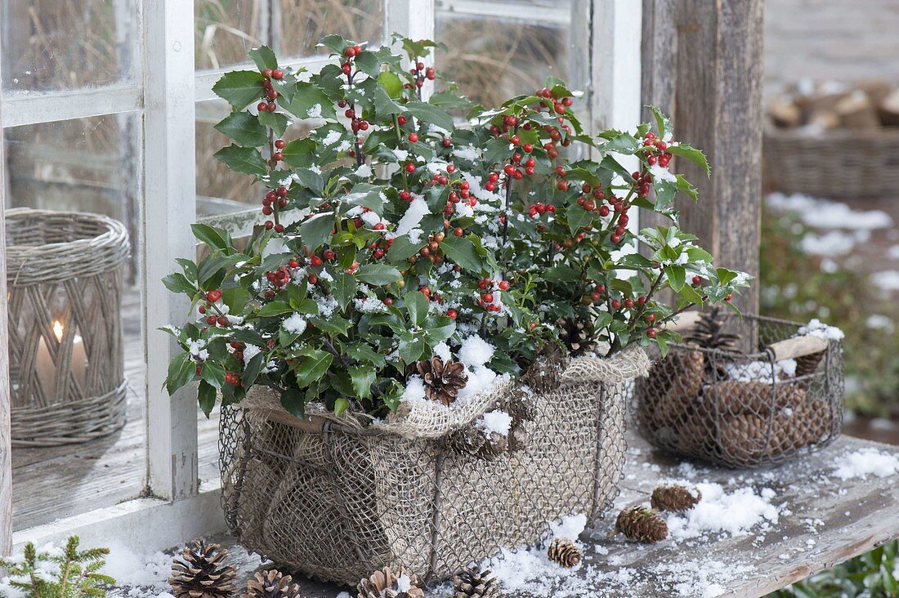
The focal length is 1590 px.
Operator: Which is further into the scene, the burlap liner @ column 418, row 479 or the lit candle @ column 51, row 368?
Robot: the lit candle
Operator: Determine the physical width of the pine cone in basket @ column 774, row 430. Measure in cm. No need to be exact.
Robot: approx. 4 cm
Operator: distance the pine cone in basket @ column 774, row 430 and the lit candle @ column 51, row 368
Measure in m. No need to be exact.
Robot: approx. 0.76 m
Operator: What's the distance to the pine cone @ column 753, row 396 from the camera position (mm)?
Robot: approx. 1675 mm
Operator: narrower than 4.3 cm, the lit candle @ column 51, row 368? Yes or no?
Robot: no
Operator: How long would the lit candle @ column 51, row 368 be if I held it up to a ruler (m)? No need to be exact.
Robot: approx. 0.08 m
